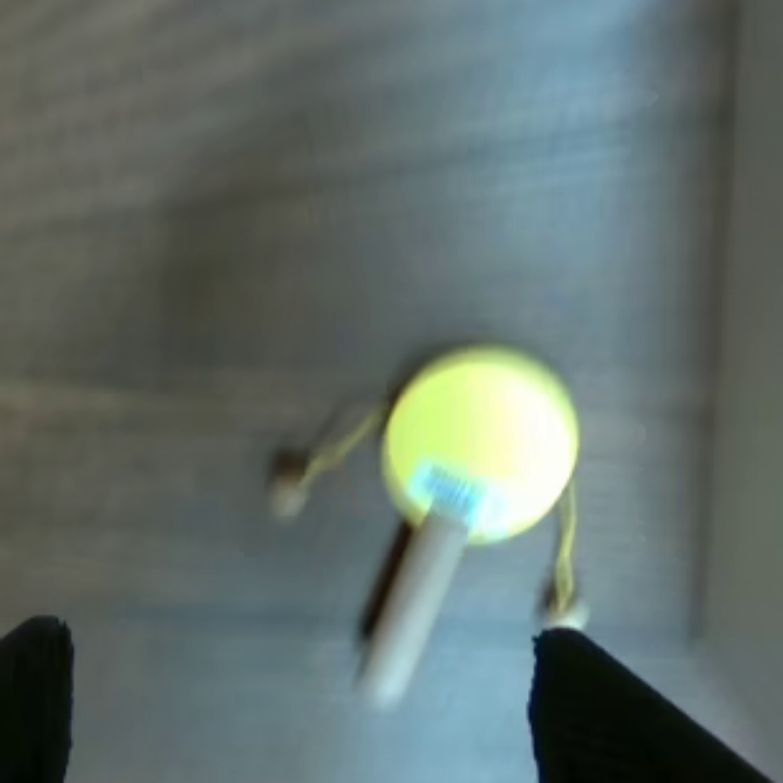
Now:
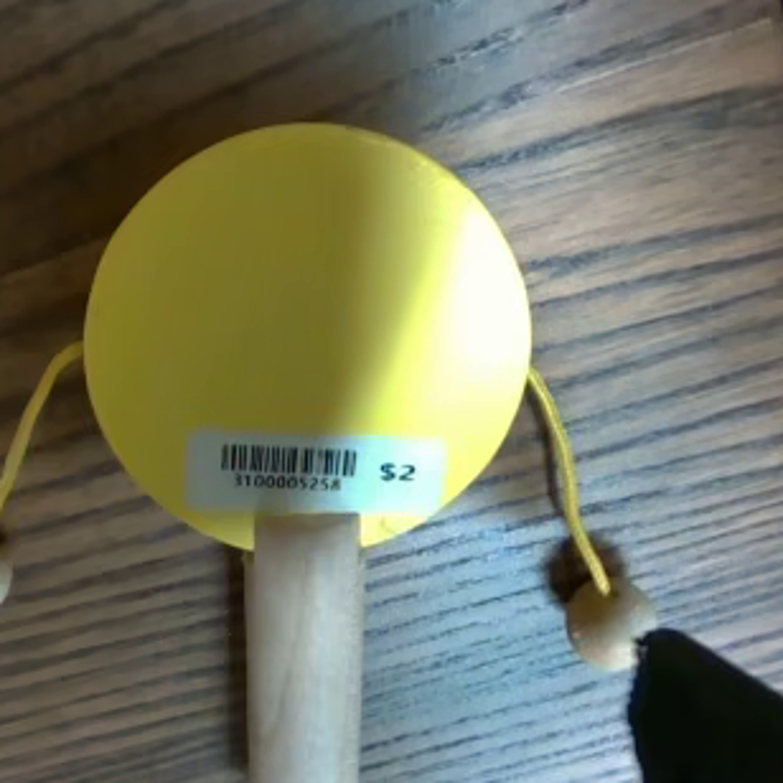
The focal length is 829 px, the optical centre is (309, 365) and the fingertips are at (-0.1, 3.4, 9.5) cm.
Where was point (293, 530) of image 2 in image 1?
[444, 519]
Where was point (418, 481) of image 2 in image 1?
[499, 522]
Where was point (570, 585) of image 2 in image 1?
[547, 601]
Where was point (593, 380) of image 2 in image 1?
[587, 512]
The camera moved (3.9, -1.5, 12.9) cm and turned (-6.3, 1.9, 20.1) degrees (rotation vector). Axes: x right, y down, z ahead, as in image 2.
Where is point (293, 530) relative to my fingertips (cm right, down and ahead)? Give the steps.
Same point in image 1: (444, 519)
Lens distortion: small
Corrected for the turn = (444, 519) rotated by (6.3, -1.9, -20.1) degrees = (443, 378)
Shift in y = 378 - 530 = -152 px
Pixels from centre = 378 - 365 = 13 px
Depth = (focal length * move down - pixels from centre * move ahead) / shift = (829 * (-1.5) - 13 * 12.9) / (-152) = (-1243.5 - 167.7) / (-152) = -1411.2 / (-152) = 9.3 cm
Right of the camera = (x - centre x) * depth / focal length = (293 - 309) * 9.3 / 829 = -0.2 cm
Down from the camera = (y - centre y) * depth / focal length = (530 - 365) * 9.3 / 829 = 1.9 cm
Offset = (right, down, depth) - fingertips = (-0.2, 1.9, 9.3) - (-0.1, 3.4, 9.5) = (-0.1, -1.5, -0.2) cm
Would the fingertips close on that exact spot? maybe
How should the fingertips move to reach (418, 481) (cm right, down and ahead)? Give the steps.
Same point in image 1: (499, 522)
Lens distortion: small
Corrected for the turn = (499, 522) rotated by (6.3, -1.9, -20.1) degrees = (495, 362)
Shift in y = 362 - 481 = -119 px
Pixels from centre = 362 - 365 = -3 px
Depth = (focal length * move down - pixels from centre * move ahead) / shift = (829 * (-1.5) - (-3) * 12.9) / (-119) = (-1243.5 - (-38.7)) / (-119) = -1204.8 / (-119) = 10.1 cm
Right of the camera = (x - centre x) * depth / focal length = (418 - 309) * 10.1 / 829 = 1.3 cm
Down from the camera = (y - centre y) * depth / focal length = (481 - 365) * 10.1 / 829 = 1.4 cm
Offset = (right, down, depth) - fingertips = (1.3, 1.4, 10.1) - (-0.1, 3.4, 9.5) = (1.4, -2.0, 0.6) cm
Would the fingertips close on that exact spot? maybe
